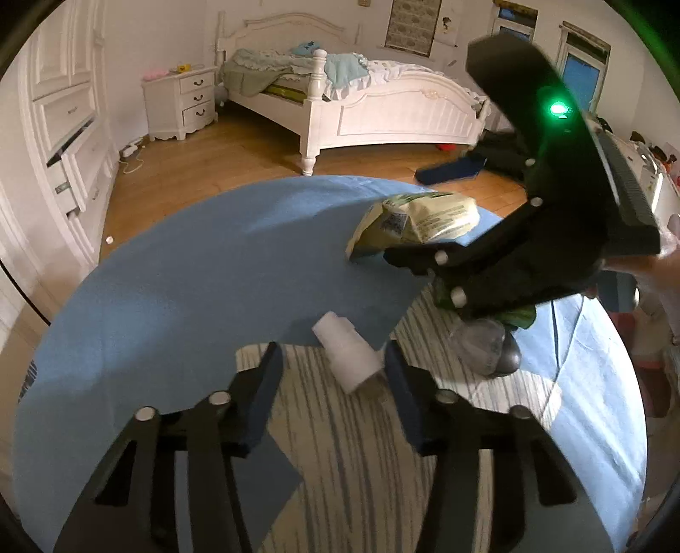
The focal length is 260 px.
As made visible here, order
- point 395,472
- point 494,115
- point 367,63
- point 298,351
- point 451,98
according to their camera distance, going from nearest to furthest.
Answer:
point 395,472
point 298,351
point 367,63
point 451,98
point 494,115

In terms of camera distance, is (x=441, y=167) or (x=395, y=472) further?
(x=441, y=167)

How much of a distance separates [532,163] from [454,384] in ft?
0.470

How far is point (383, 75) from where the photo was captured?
108.3 centimetres

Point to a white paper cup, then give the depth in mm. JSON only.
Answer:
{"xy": [347, 357], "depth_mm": 116}

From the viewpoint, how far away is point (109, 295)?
0.416 feet

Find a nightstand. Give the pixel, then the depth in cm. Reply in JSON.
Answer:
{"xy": [183, 101], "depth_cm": 149.4}

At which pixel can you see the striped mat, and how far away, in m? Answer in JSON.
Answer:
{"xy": [340, 446], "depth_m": 0.105}

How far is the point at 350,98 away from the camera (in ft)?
3.762

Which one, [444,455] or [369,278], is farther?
[369,278]

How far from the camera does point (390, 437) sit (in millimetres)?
110

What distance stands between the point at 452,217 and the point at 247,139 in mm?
1996

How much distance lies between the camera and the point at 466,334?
0.148 m

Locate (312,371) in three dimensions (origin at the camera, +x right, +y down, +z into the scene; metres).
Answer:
(-0.011, 0.044, 0.127)

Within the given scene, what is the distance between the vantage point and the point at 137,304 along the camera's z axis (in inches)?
5.08

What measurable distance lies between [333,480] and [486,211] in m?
0.289

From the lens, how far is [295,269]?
166 mm

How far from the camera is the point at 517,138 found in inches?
5.11

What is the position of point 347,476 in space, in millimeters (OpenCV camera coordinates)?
(6, 88, 96)

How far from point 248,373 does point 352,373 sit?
46mm

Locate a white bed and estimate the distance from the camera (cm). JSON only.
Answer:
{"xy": [361, 106], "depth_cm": 123.1}
